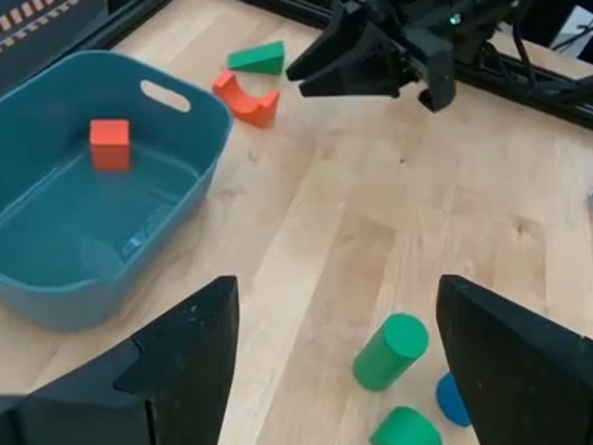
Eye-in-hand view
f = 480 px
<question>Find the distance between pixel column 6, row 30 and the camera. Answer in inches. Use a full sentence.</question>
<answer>Pixel column 6, row 30 appears at a camera distance of 72.4 in.</answer>
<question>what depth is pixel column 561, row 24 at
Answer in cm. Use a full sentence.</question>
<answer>Pixel column 561, row 24 is at a depth of 84.1 cm.</answer>
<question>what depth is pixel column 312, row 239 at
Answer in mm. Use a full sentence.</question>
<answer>Pixel column 312, row 239 appears at a camera distance of 402 mm.</answer>
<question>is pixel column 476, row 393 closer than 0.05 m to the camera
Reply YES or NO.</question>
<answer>NO</answer>
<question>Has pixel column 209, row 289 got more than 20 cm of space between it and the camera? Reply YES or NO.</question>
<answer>NO</answer>
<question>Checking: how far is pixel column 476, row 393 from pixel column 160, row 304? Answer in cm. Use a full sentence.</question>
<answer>Going straight from pixel column 476, row 393 to pixel column 160, row 304 covers 28.3 cm.</answer>
